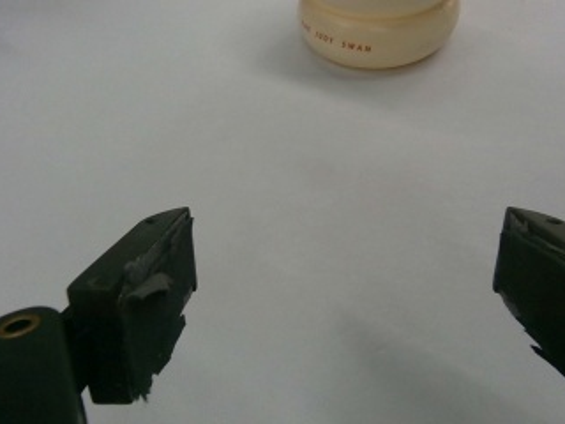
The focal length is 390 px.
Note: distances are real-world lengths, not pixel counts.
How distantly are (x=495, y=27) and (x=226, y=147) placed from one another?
198 mm

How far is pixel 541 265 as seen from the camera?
7.4cm

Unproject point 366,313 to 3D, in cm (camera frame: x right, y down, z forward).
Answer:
(3.3, 4.0, 15.0)

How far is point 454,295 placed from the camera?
5.84 inches

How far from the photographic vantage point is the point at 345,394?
134 millimetres

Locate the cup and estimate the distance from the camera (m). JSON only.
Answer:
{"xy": [376, 36], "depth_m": 0.213}

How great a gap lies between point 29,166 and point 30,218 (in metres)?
0.040

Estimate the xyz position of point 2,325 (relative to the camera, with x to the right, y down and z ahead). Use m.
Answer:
(-0.046, 0.019, 0.066)

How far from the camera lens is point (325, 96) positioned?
0.229 m

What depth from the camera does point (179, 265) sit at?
9.0cm

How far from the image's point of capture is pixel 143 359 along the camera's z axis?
73 millimetres

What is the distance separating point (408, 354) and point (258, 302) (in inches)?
2.42

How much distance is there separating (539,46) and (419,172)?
0.437ft

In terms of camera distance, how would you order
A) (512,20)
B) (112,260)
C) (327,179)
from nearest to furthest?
(112,260) < (327,179) < (512,20)

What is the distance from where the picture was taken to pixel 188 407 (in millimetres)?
140

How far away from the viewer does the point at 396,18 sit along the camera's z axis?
0.206m

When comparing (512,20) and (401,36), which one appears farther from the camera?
(512,20)

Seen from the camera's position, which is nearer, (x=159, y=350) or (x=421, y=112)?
(x=159, y=350)
